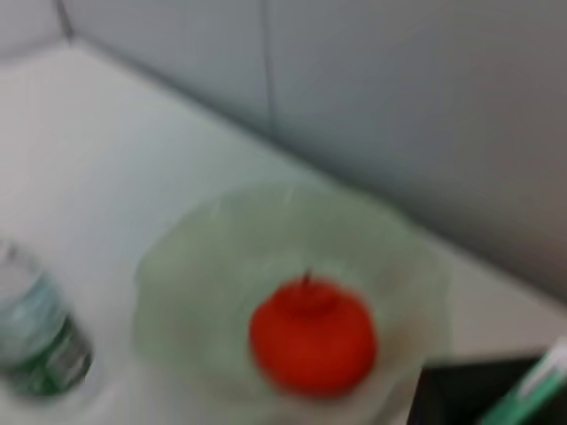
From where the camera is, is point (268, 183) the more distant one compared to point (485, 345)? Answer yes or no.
yes
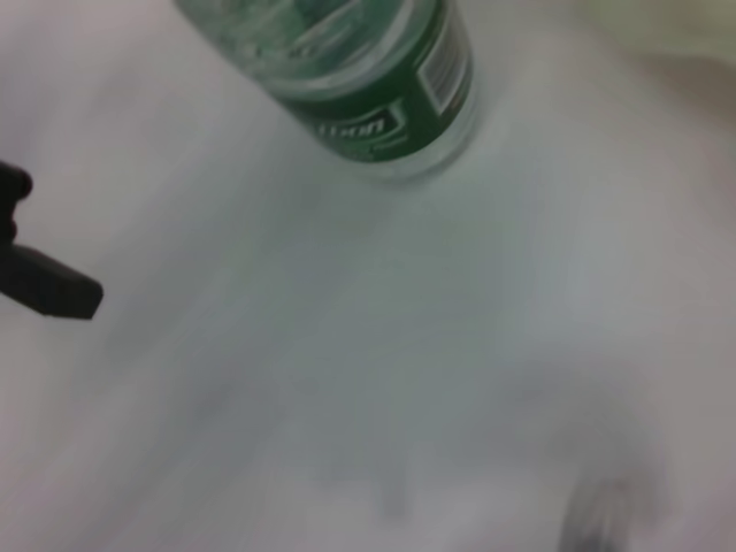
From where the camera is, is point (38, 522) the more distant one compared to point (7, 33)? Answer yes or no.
no
